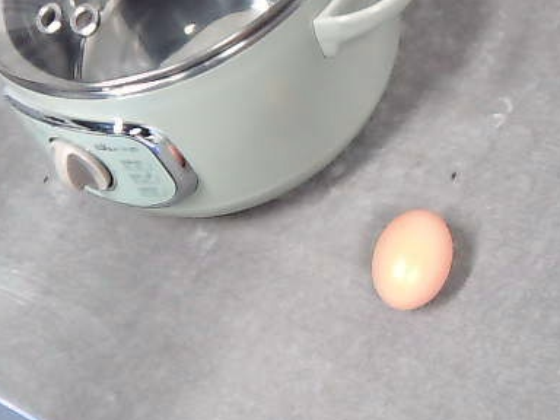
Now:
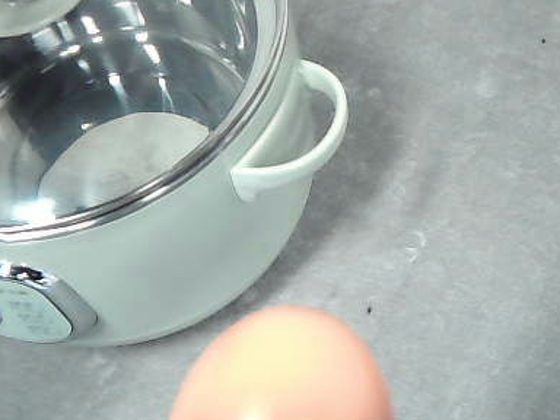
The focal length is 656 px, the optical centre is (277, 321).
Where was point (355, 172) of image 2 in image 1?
[442, 47]
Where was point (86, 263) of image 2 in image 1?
[186, 116]
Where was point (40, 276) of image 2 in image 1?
[148, 133]
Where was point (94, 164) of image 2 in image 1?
hidden
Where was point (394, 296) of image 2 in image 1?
[479, 161]
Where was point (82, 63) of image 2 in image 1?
out of view
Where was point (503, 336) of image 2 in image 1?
out of view
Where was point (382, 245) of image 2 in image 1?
[468, 114]
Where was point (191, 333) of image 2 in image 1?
[283, 206]
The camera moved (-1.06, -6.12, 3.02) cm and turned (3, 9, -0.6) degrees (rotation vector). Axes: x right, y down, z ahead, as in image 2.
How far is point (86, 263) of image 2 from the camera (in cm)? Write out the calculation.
Same point in image 1: (186, 116)
Lens distortion: small
Corrected for the turn = (186, 116) rotated by (-3, -9, 0.6) degrees = (82, 145)
Shift in y = 145 - 263 = -118 px
Pixels from centre = 145 - 321 = -176 px
Depth = (focal length · move down - pixels from centre · move ahead) / shift = (656 · (-6.12) - (-176) · 3.02) / (-118) = (-4014.72 - (-531.52)) / (-118) = -3483.2 / (-118) = 29.5 cm
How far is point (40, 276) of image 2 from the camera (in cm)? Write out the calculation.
Same point in image 1: (148, 133)
Lens distortion: small
Corrected for the turn = (148, 133) rotated by (-3, -9, 0.6) degrees = (41, 160)
Shift in y = 160 - 276 = -116 px
Pixels from centre = 160 - 321 = -161 px
Depth = (focal length · move down - pixels from centre · move ahead) / shift = (656 · (-6.12) - (-161) · 3.02) / (-116) = (-4014.72 - (-486.22)) / (-116) = -3528.5 / (-116) = 30.4 cm
